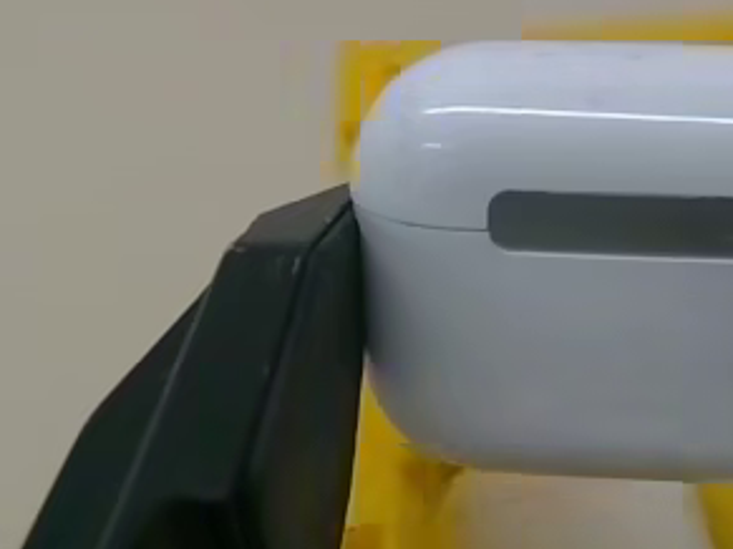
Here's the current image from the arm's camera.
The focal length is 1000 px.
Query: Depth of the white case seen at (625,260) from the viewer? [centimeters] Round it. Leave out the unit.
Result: 8
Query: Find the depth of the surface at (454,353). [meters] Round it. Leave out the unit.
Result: 0.09
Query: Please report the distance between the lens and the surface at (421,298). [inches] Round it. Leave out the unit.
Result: 3
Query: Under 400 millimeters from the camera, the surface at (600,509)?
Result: Yes
